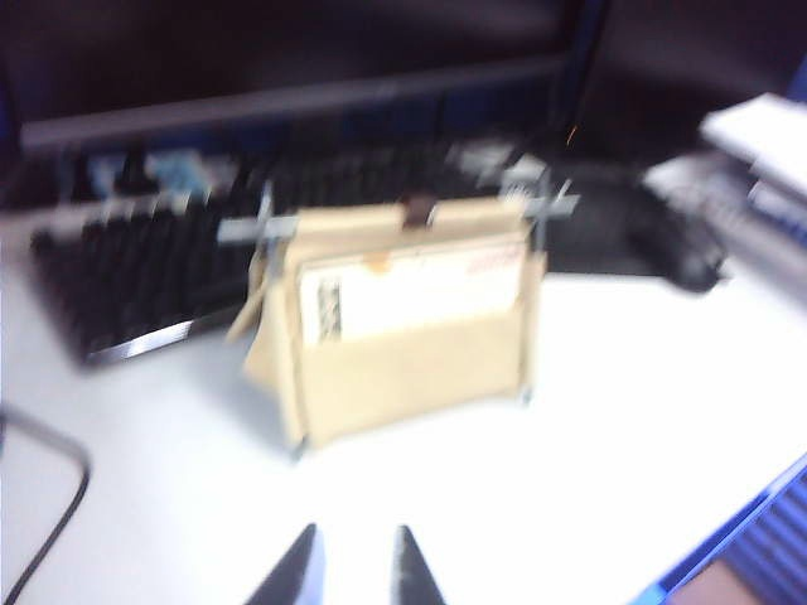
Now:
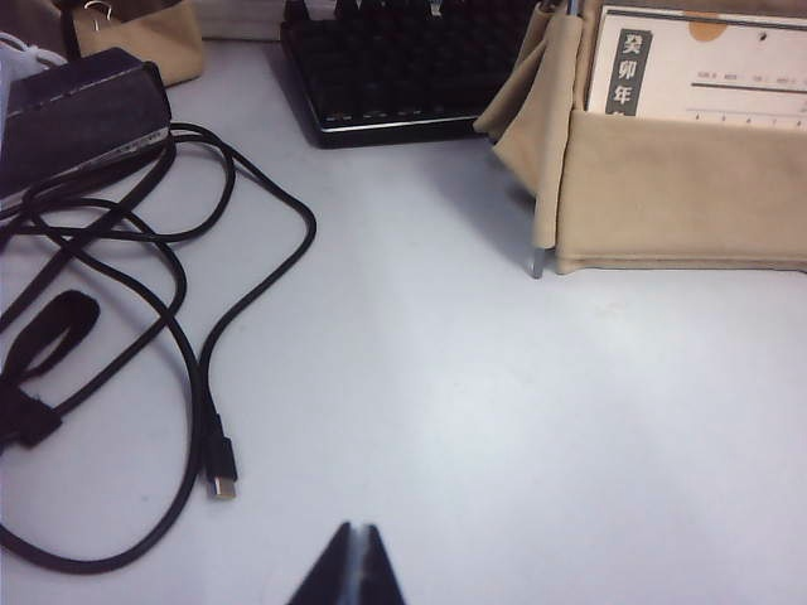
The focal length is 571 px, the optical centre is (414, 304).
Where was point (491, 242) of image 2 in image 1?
[256, 437]
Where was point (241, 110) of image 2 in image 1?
[1, 342]
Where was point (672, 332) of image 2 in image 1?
[404, 486]
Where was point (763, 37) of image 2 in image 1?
[423, 262]
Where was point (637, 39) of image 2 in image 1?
[331, 283]
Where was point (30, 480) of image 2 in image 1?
out of view
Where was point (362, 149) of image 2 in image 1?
[130, 361]
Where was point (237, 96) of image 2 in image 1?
out of view
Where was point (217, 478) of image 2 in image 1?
out of view
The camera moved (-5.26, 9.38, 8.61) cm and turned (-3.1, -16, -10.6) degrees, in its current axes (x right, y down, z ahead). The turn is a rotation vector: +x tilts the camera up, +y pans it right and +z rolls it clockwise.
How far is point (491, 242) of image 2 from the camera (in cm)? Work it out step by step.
In image 1: (256, 437)
Lens distortion: small
Corrected for the turn = (256, 437) rotated by (3.1, 16, 10.6) degrees = (402, 385)
Shift in y = 385 − 242 = 143 px
Pixels from centre = 385 − 304 = 81 px
Depth = (focal length × move down − pixels from centre × move ahead) ÷ shift = (571 × 9.38 − 81 × 8.61) ÷ 143 = (5355.98 − 697.41) ÷ 143 = 4658.57 ÷ 143 = 32.6 cm
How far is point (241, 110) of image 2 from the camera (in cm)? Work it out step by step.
In image 1: (1, 342)
Lens distortion: small
Corrected for the turn = (1, 342) rotated by (3.1, 16, 10.6) degrees = (209, 255)
Shift in y = 255 − 110 = 145 px
Pixels from centre = 255 − 304 = -49 px
Depth = (focal length × move down − pixels from centre × move ahead) ÷ shift = (571 × 9.38 − (-49) × 8.61) ÷ 145 = (5355.98 − (-421.89)) ÷ 145 = 5777.87 ÷ 145 = 39.8 cm
